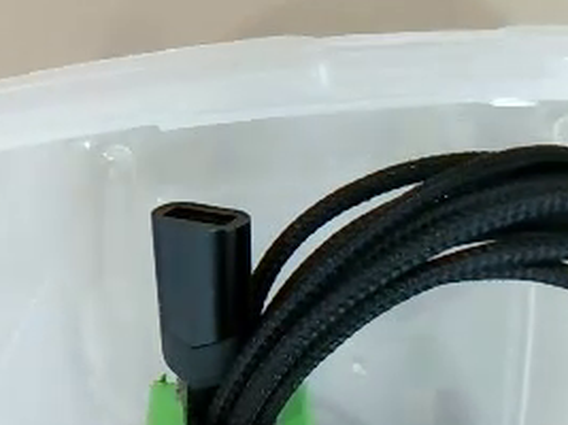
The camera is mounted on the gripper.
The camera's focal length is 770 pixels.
From this vantage point, how far off is the point at (243, 307)? Answer in inches. Leave out the unit. -> 5.2
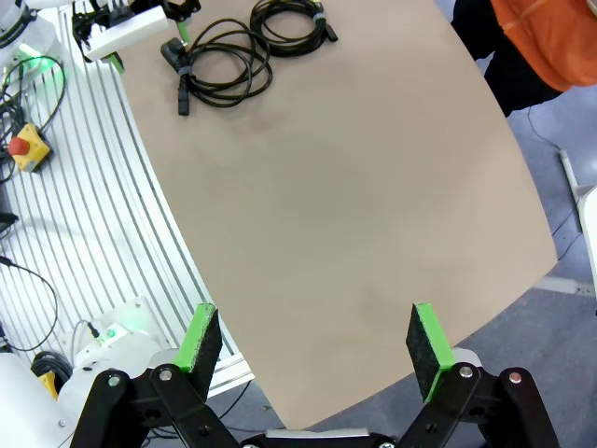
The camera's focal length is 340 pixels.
From this vantage point, how far off is the point at (409, 19)? Answer in inches. Leave out the unit. -> 20.5
